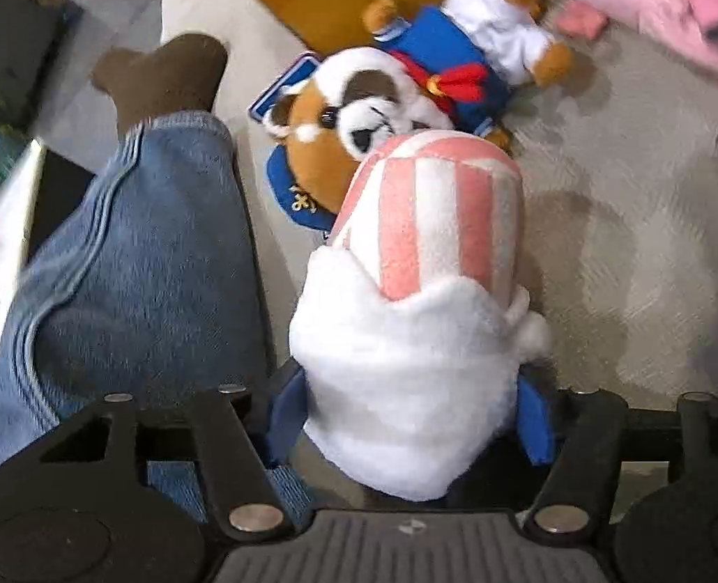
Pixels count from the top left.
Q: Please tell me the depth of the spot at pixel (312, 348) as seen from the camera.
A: 12.8 cm
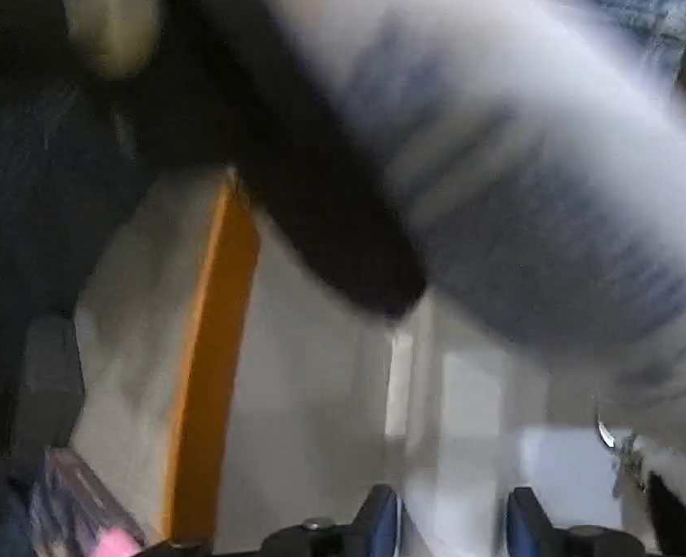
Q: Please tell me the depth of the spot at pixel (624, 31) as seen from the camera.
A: 19.2 cm
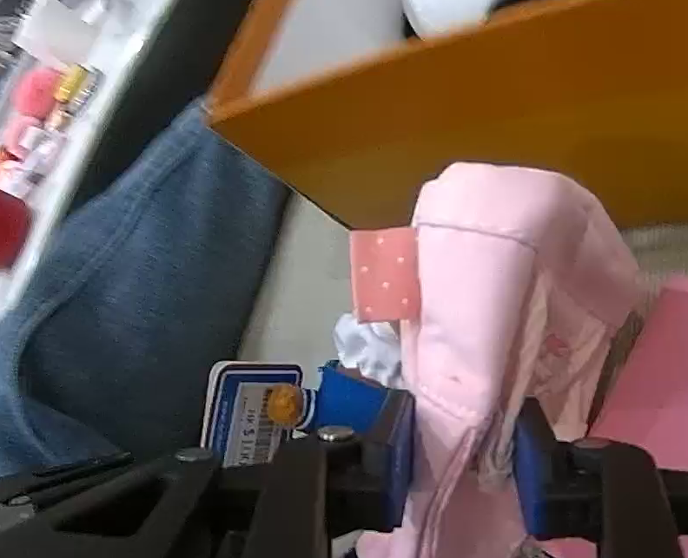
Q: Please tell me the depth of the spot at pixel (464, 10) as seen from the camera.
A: 27.4 cm
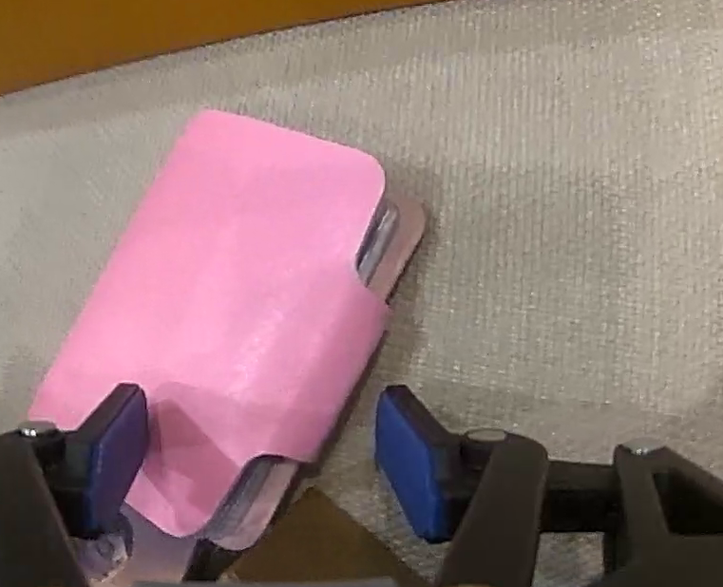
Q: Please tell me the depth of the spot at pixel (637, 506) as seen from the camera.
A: 7.8 cm
